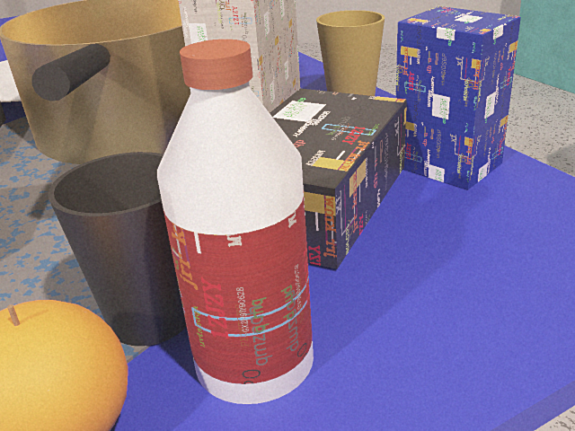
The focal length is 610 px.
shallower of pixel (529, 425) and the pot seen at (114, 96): Pixel (529, 425)
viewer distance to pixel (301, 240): 299 mm
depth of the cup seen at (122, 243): 321 mm
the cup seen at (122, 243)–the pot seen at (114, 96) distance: 272 mm
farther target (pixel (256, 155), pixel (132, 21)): Pixel (132, 21)
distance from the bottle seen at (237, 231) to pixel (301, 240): 40 mm
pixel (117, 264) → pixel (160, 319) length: 49 mm
